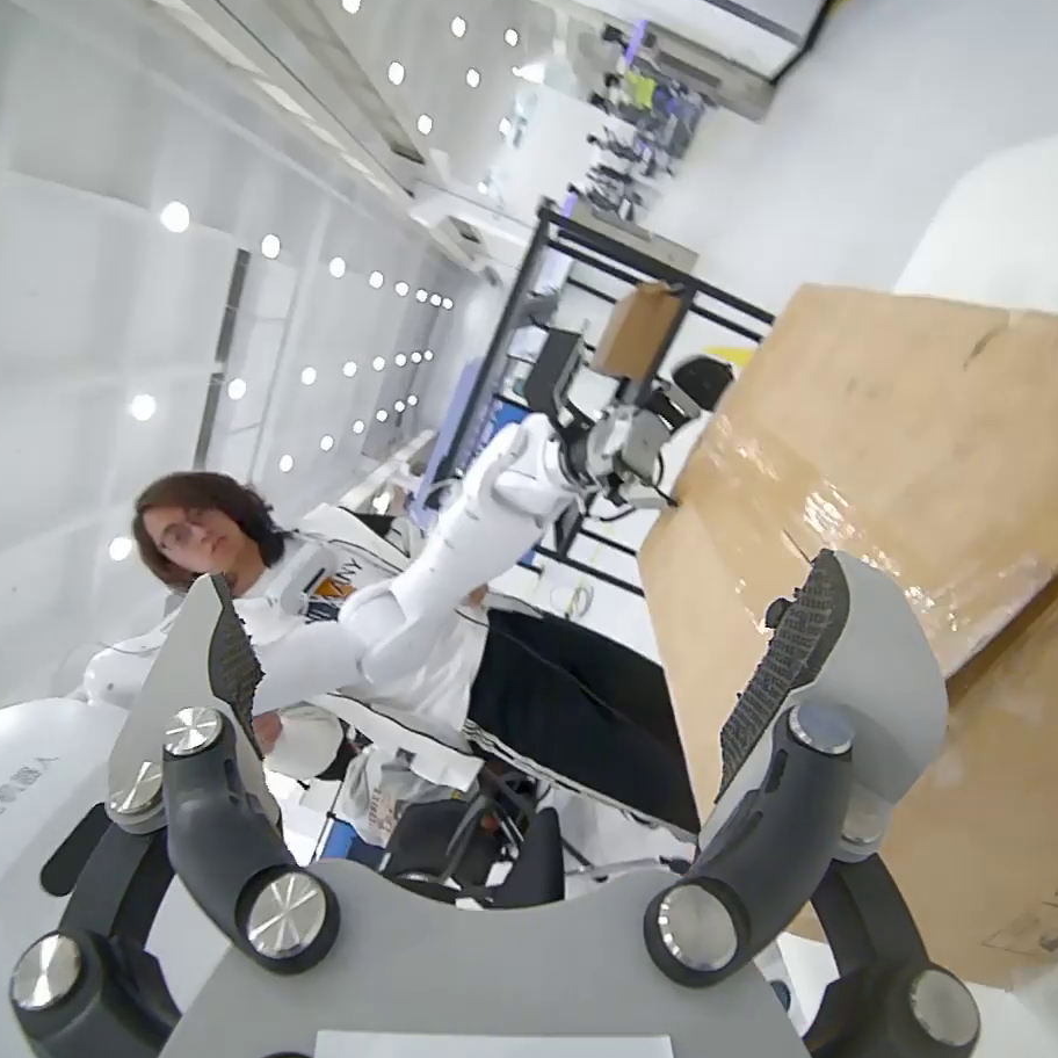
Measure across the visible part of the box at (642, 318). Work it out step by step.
Actual span ≈ 22.4 cm
Edge pixels: (617, 376), (659, 282)
Span in pixels = √((659 - 617)² + (376 - 282)²) = 103 px
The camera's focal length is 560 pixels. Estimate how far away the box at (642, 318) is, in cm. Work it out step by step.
Depth = focal length · actual span / span in pixels = 560 · 22.4 / 103 = 121.8 cm
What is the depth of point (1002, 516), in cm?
16.9
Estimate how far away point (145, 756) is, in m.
0.08
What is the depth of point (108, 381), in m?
2.98
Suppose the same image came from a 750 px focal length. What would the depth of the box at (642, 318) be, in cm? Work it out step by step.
Depth = focal length · actual span / span in pixels = 750 · 22.4 / 103 = 163.1 cm
